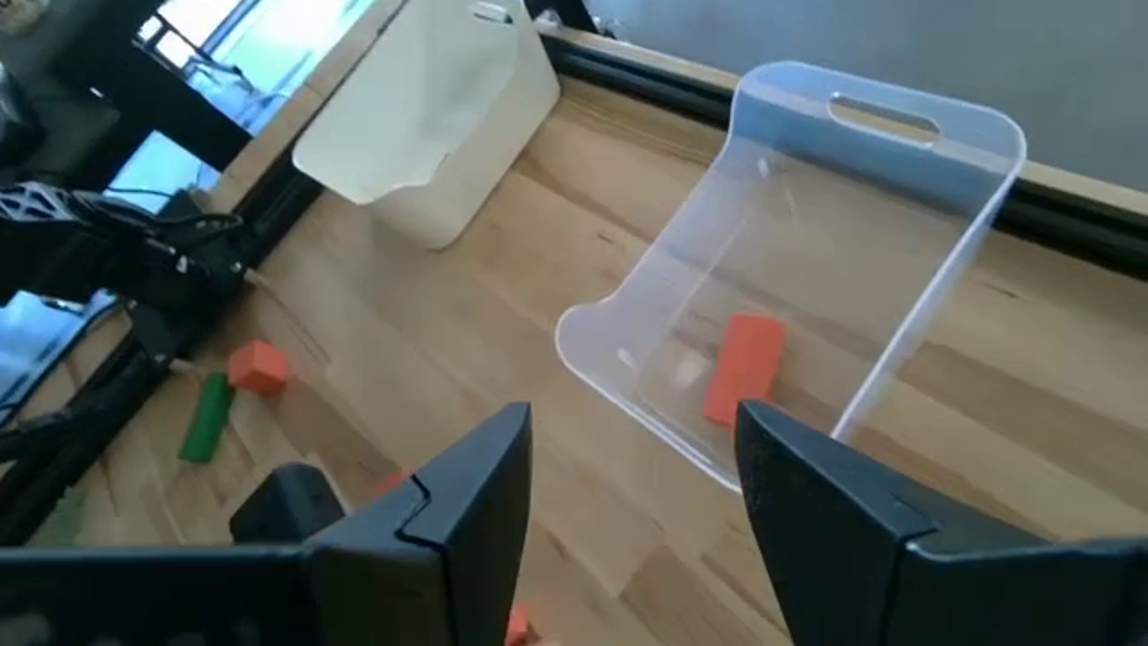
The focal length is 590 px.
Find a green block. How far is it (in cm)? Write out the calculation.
Position in the image: (217, 393)
Endpoints: (195, 462), (224, 373)
Span in pixels = √((224 - 195)² + (462 - 373)²) = 94 px
True span ≈ 7.7 cm
Depth = focal length × true span / span in pixels = 590 × 7.7 / 94 = 48.3 cm
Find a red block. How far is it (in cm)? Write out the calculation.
Position in the image: (257, 365)
Endpoints: (231, 359), (289, 375)
Span in pixels = √((289 - 231)² + (375 - 359)²) = 60 px
True span ≈ 4.7 cm
Depth = focal length × true span / span in pixels = 590 × 4.7 / 60 = 46.2 cm
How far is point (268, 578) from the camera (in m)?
0.04
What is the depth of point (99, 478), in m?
0.54
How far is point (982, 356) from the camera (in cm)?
28.9
